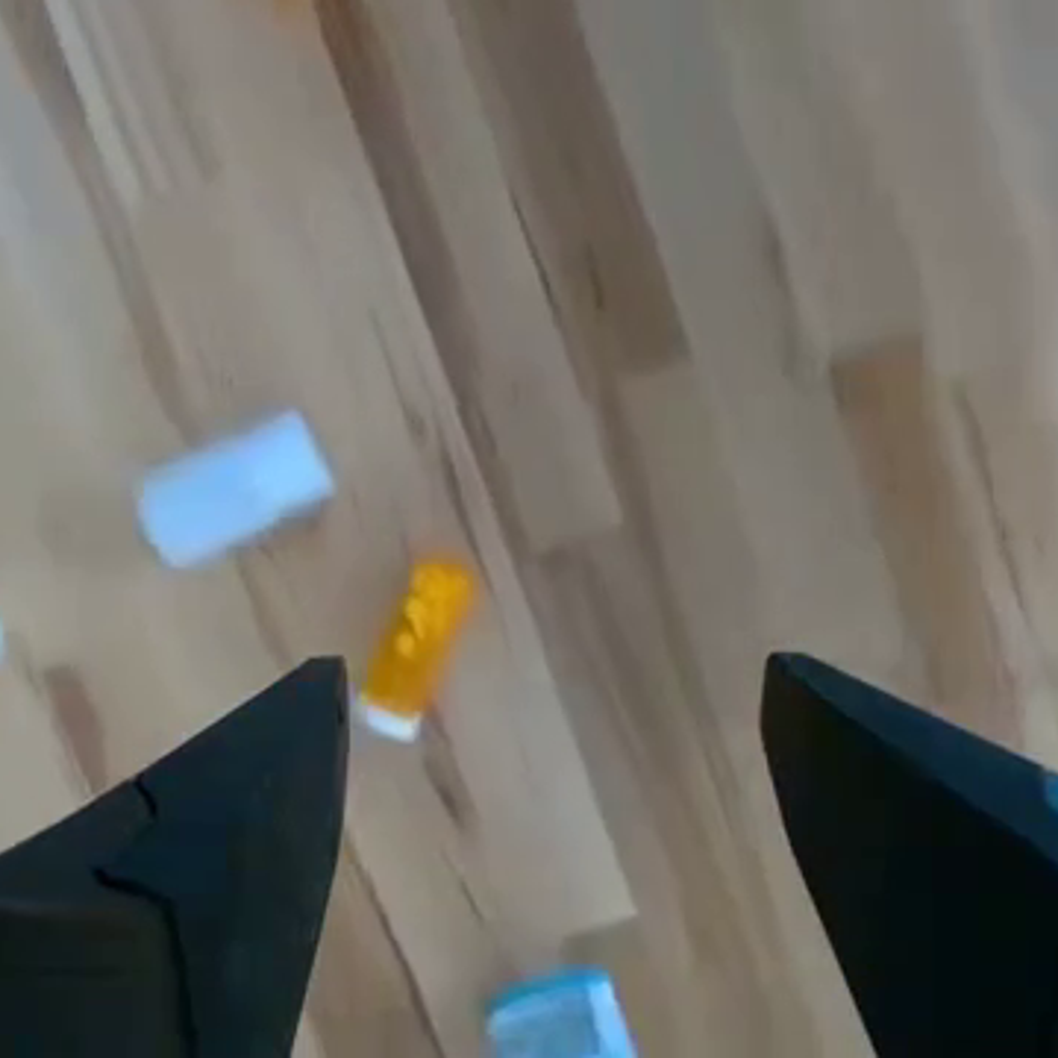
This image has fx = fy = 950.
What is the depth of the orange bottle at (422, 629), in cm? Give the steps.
True size ≈ 6.7 cm
Endpoints: (380, 733), (451, 562)
Apparent size = √((451 - 380)² + (733 - 562)²) = 185 px
Depth = focal length × true size / apparent size = 950 × 6.7 / 185 = 34.4 cm
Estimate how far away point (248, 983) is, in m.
0.07
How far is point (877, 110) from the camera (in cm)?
34.9
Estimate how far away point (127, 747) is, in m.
0.35
